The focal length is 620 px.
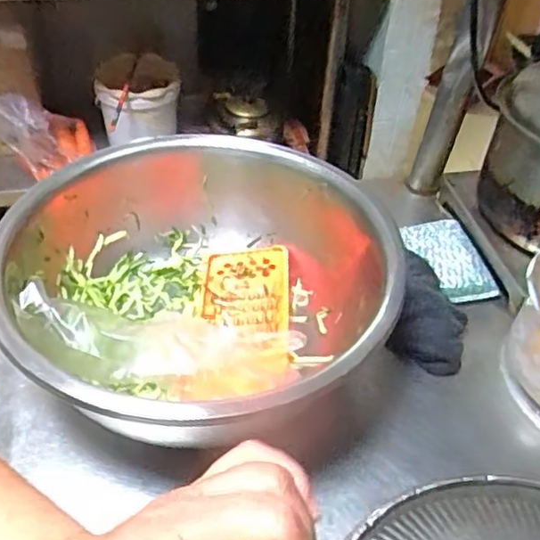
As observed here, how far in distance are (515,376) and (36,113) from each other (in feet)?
4.717

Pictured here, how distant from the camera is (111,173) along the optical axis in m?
0.606

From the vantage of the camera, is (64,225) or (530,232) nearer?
(64,225)

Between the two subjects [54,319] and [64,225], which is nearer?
[54,319]

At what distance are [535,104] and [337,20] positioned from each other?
3.337ft

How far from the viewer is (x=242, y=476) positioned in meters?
0.213

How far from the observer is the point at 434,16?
5.136 ft

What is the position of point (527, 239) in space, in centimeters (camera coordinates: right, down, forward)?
(26.6, -3.2, 65.3)

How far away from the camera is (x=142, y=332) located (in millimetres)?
453

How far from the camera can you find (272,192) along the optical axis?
63.7cm

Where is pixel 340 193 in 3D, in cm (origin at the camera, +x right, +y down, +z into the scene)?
(6.6, -7.1, 58.6)

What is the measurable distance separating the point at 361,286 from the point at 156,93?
1309mm

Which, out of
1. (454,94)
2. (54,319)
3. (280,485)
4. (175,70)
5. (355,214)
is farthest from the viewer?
(175,70)

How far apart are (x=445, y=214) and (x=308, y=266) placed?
0.228 meters

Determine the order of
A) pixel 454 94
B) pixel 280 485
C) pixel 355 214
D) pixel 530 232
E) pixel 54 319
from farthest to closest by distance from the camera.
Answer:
1. pixel 454 94
2. pixel 530 232
3. pixel 355 214
4. pixel 54 319
5. pixel 280 485

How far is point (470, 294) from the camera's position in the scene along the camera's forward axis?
2.135 ft

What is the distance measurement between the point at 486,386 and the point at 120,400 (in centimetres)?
34.5

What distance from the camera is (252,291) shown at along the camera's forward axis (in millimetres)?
612

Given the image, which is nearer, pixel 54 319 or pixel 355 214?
pixel 54 319

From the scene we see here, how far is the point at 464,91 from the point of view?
0.709 m

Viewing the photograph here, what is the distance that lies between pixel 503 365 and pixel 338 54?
1231mm

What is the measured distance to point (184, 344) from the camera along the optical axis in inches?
17.93

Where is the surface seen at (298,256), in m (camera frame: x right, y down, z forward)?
(0.030, -0.014, 0.647)
